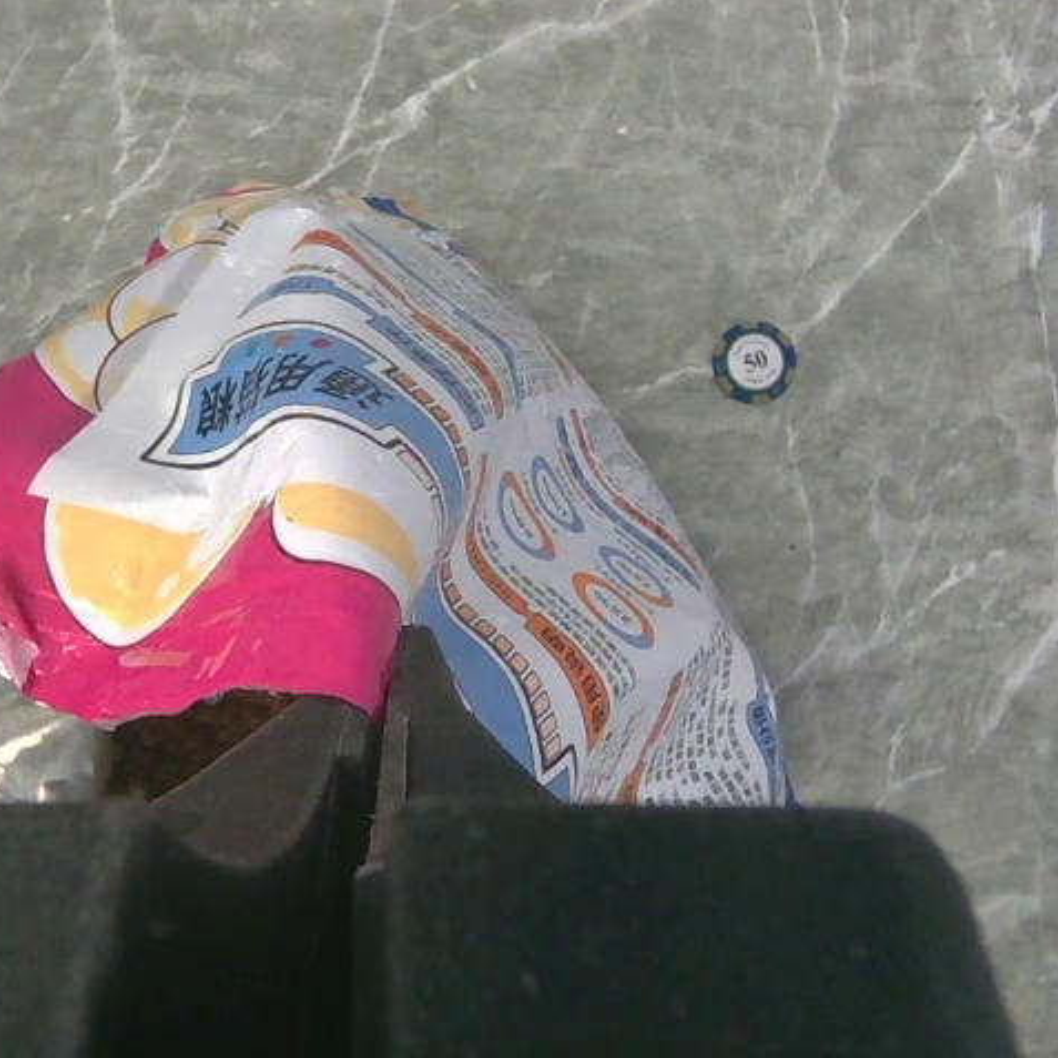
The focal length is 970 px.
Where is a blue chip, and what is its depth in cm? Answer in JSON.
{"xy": [753, 360], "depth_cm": 46.3}
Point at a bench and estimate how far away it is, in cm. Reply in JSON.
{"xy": [912, 171], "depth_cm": 46.8}
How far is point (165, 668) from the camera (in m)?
0.146
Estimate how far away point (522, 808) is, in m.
0.033
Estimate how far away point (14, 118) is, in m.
0.469
